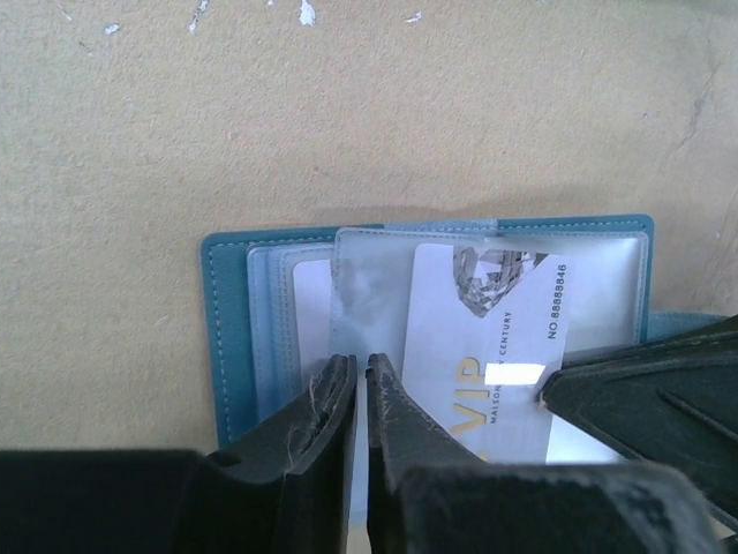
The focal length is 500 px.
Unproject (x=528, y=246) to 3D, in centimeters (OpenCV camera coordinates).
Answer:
(5.2, -1.0, 16.0)

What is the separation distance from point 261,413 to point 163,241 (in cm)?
5.8

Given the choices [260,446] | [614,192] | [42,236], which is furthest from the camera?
[614,192]

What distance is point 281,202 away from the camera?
0.152 meters

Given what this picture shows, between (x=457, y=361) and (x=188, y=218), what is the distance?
0.302 ft

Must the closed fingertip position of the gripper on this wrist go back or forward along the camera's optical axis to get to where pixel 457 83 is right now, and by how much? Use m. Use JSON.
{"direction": "forward", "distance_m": 0.024}

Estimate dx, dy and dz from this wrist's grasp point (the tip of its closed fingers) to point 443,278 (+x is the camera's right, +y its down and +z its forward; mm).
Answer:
(26, -26, 6)

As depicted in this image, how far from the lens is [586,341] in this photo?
0.170 metres

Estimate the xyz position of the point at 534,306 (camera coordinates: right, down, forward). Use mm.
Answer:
(54, 10, 160)

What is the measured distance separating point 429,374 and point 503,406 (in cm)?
3.0

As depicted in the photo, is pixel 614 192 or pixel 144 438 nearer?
pixel 144 438

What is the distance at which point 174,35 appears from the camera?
0.444 ft

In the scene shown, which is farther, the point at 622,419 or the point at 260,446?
the point at 622,419

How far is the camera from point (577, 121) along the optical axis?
19.5cm

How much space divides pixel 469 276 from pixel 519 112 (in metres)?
0.072

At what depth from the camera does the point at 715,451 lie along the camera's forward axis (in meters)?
0.147

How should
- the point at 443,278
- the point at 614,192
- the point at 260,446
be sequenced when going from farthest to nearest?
the point at 614,192, the point at 443,278, the point at 260,446

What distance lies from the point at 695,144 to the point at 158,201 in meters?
0.233

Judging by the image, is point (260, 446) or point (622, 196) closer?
point (260, 446)

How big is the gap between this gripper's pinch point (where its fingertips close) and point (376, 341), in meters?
0.010

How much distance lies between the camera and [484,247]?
0.510 ft

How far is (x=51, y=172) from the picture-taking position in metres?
0.128

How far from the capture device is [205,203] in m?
0.144

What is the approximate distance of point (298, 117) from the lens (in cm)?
15.1

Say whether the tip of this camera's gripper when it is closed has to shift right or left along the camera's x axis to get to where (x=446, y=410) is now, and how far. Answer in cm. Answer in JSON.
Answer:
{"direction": "right", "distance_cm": 2.8}

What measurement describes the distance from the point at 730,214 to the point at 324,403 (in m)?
0.248

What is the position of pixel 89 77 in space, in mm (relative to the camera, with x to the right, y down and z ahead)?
(-71, -51, 129)
